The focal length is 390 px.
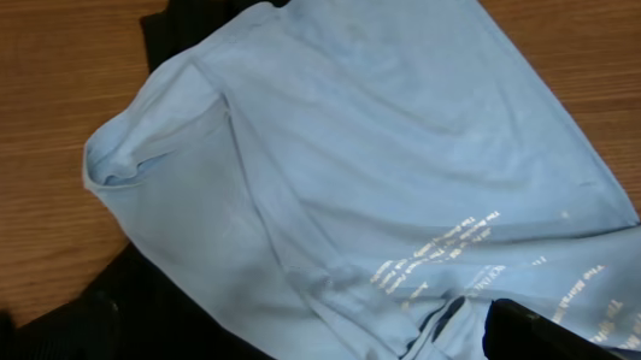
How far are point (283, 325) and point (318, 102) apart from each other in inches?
7.40

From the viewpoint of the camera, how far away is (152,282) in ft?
1.02

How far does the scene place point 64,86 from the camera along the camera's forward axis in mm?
322

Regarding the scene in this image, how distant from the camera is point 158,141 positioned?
1.046ft

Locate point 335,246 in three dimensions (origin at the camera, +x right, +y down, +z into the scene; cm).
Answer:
(1.2, 5.6, 33.5)

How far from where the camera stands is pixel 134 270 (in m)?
0.31

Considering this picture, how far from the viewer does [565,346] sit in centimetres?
7.2

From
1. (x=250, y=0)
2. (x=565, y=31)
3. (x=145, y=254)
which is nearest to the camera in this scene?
(x=145, y=254)

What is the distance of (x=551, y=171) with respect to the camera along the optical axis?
0.36 m

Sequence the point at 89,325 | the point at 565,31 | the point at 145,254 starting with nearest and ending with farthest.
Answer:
the point at 89,325, the point at 145,254, the point at 565,31

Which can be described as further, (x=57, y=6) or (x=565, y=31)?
(x=565, y=31)

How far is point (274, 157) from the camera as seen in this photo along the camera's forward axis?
0.34 m

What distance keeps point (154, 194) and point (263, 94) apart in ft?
0.41

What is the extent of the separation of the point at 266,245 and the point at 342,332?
97mm

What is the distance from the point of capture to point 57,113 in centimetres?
32.0

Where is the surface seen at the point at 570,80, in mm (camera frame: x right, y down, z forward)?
(228, -91, 364)

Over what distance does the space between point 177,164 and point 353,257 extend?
6.64 inches

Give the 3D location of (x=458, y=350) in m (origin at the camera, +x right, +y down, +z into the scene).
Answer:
(0.116, 0.144, 0.336)

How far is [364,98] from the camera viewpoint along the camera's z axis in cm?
34.6

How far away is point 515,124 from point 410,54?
113 mm

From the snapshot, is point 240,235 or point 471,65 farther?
point 471,65

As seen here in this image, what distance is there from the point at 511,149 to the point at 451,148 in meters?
0.06
